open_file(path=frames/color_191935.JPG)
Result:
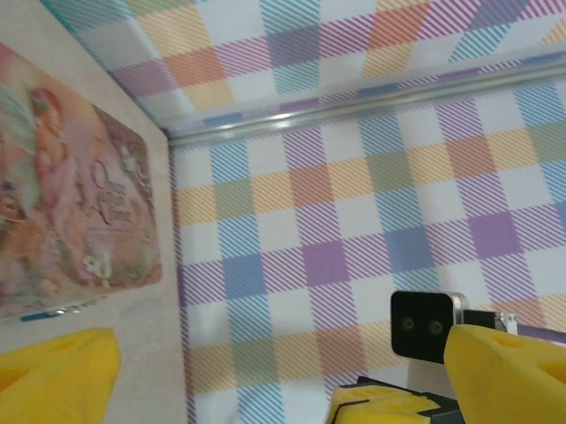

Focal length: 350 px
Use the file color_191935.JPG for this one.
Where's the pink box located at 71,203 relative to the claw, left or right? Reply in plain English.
My answer: left.

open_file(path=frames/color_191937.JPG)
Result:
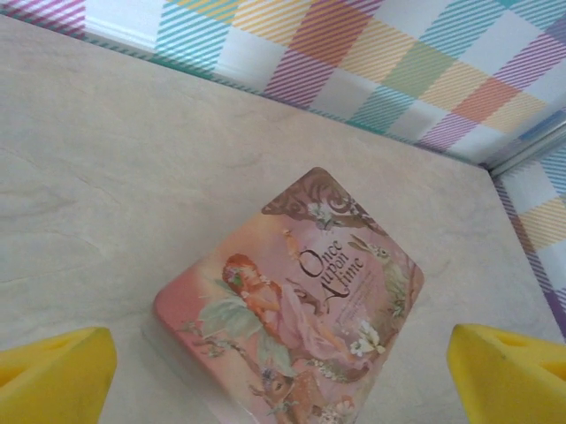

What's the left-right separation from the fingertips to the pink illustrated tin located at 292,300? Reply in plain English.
Should be 1.3cm to the right.

